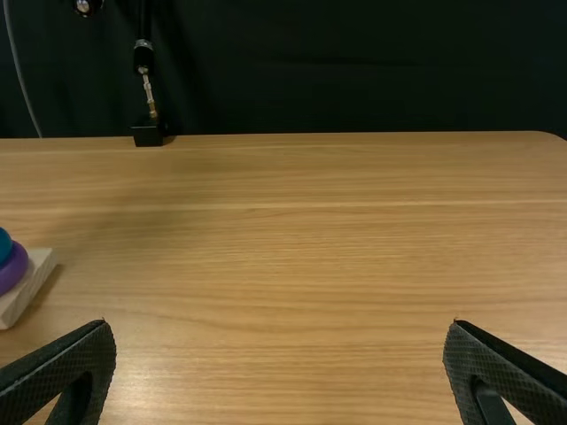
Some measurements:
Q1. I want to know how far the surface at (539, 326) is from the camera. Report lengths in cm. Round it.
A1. I'd estimate 27 cm.

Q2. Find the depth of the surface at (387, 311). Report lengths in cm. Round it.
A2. I'd say 28 cm.

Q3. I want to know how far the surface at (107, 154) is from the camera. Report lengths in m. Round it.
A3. Estimated at 0.55 m.

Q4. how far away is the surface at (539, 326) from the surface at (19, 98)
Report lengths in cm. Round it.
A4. About 90 cm, straight-line.

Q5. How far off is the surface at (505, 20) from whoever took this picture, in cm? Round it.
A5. Estimated at 58 cm.

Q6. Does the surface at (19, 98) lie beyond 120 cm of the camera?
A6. No.

